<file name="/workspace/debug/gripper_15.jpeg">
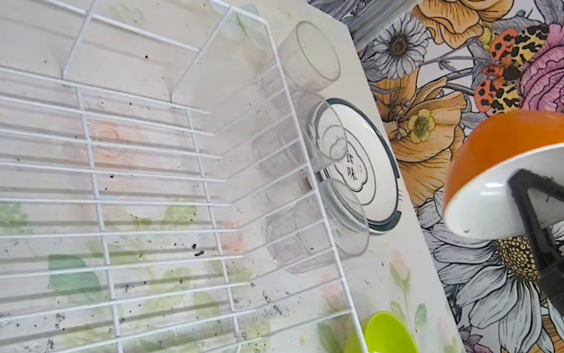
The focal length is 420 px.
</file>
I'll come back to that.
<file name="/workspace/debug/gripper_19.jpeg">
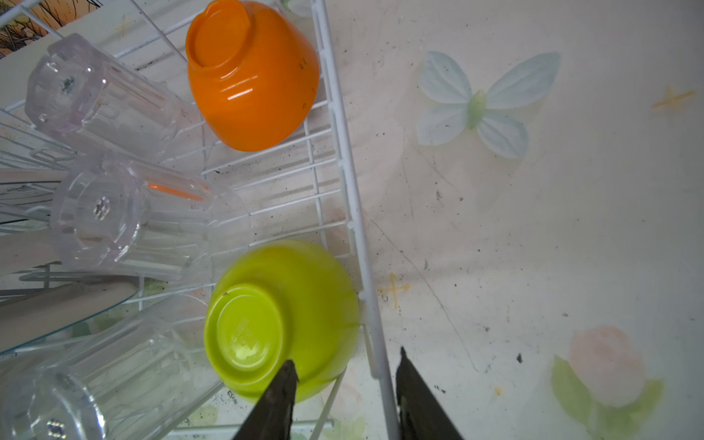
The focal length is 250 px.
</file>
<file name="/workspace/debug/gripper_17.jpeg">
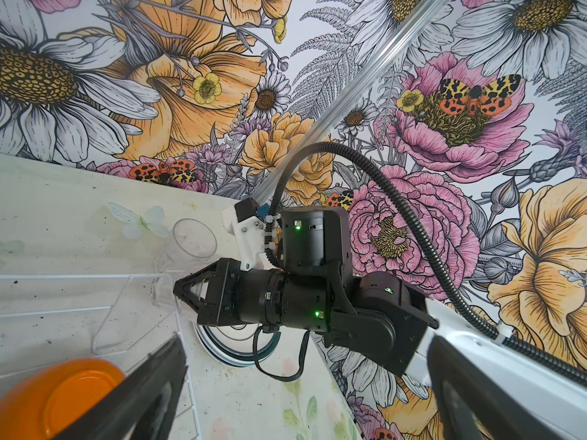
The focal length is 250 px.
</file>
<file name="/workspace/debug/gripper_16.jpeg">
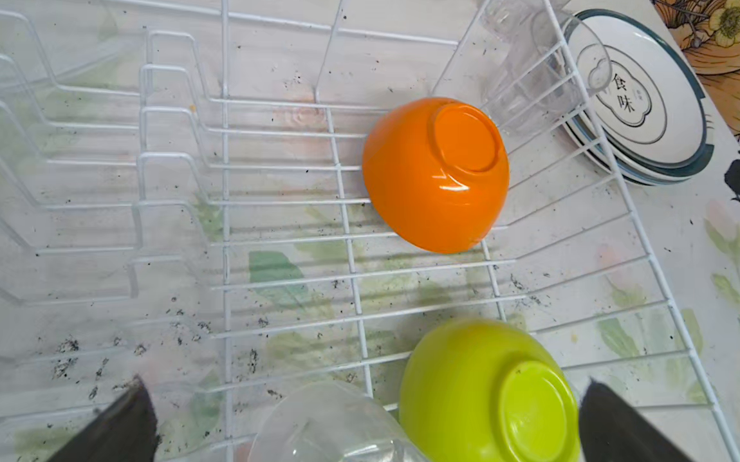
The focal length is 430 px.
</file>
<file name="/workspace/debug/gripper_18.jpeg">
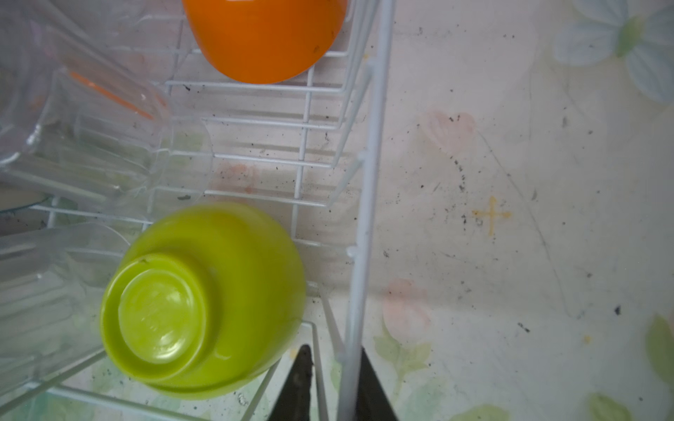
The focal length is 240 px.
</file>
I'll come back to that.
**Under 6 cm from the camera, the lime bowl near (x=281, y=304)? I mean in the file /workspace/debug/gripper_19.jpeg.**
Nope.

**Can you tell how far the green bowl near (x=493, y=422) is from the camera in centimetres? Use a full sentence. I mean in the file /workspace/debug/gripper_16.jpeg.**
The depth at the green bowl near (x=493, y=422) is 24 cm.

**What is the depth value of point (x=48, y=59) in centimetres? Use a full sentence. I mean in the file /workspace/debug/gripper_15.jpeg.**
Along the camera's viewing axis, point (x=48, y=59) is 39 cm out.

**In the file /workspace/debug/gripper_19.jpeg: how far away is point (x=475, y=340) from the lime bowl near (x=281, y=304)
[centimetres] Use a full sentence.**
Point (x=475, y=340) lies at a distance from the lime bowl near (x=281, y=304) of about 15 cm.

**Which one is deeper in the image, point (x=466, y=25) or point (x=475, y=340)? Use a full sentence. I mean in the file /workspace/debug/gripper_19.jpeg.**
Between point (x=475, y=340) and point (x=466, y=25), the greater distance from the camera belongs to point (x=466, y=25).

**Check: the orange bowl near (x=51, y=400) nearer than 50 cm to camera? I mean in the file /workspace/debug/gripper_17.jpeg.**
Yep.

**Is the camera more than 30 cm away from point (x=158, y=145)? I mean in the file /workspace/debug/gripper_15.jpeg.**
Yep.

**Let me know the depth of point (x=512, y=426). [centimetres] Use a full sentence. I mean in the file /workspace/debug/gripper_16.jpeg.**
The camera's distance to point (x=512, y=426) comes out to 24 cm.

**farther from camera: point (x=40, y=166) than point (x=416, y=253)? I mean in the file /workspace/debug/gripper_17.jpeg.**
Nope.

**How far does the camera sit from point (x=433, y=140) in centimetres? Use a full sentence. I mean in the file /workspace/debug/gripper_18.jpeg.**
The camera is separated from point (x=433, y=140) by 18 cm.

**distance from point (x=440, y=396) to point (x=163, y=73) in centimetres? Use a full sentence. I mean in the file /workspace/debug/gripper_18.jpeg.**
The distance of point (x=440, y=396) from point (x=163, y=73) is about 33 cm.

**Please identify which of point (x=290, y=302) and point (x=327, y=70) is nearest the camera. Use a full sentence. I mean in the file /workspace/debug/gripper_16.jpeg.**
Between point (x=290, y=302) and point (x=327, y=70), the one that comes first in depth is point (x=290, y=302).

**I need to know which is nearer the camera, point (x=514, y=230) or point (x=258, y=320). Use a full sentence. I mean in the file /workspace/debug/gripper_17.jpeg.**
Of point (x=514, y=230) and point (x=258, y=320), the shallower in depth is point (x=258, y=320).

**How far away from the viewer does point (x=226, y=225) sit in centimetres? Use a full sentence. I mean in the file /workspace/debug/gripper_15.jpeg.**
The camera is separated from point (x=226, y=225) by 45 cm.

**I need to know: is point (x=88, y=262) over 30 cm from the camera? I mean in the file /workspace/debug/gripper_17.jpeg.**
Yep.

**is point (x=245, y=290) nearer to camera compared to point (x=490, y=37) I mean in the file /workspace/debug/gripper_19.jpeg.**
Yep.

